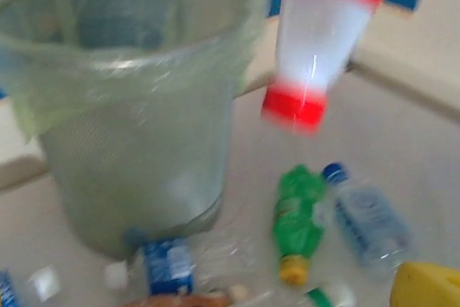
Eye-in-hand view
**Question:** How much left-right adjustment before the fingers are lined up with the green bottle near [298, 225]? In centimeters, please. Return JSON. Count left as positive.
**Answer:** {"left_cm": -12.2}

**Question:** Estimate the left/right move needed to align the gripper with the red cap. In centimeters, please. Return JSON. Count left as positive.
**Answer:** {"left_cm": -4.7}

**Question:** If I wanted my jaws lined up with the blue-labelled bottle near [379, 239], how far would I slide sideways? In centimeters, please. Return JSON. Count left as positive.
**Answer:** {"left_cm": -20.9}

